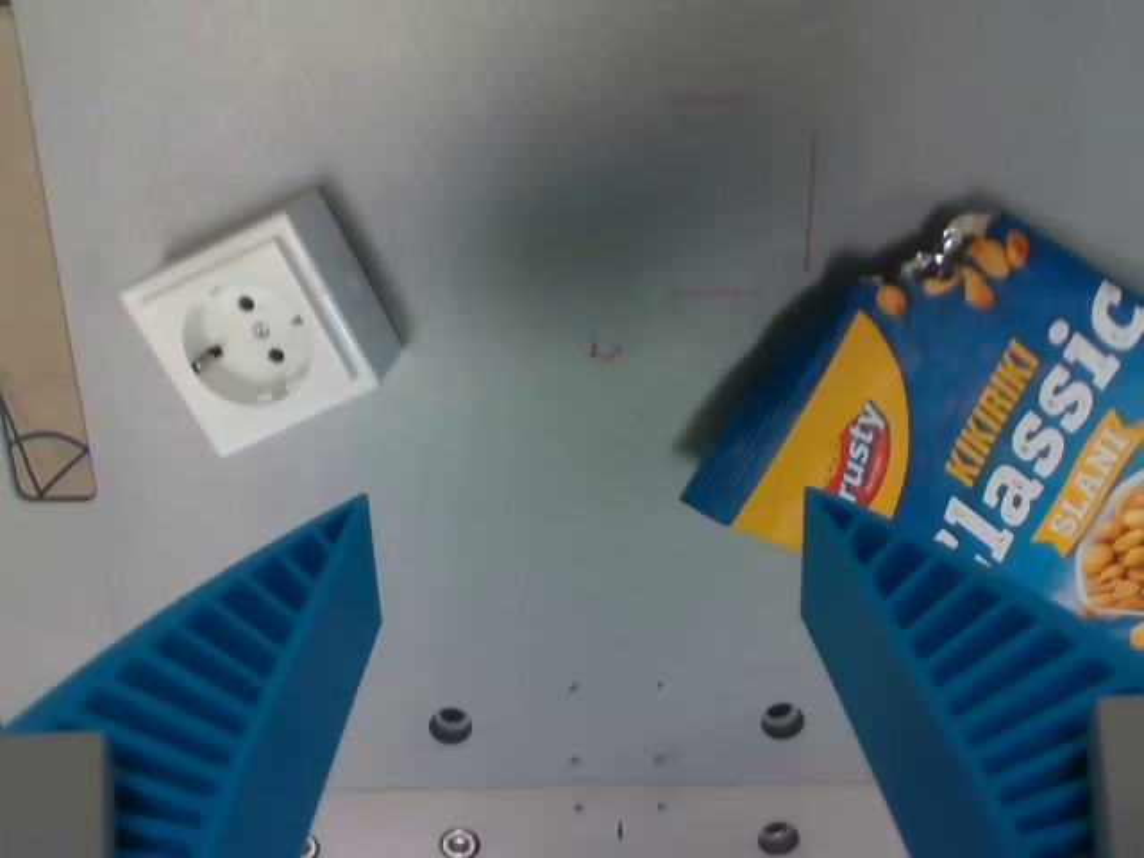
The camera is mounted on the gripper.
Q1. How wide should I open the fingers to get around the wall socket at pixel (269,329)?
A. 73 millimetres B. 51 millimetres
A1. A

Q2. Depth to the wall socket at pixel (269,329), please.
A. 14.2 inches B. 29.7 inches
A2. A

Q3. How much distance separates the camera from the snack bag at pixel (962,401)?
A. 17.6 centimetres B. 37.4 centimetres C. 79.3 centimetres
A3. B

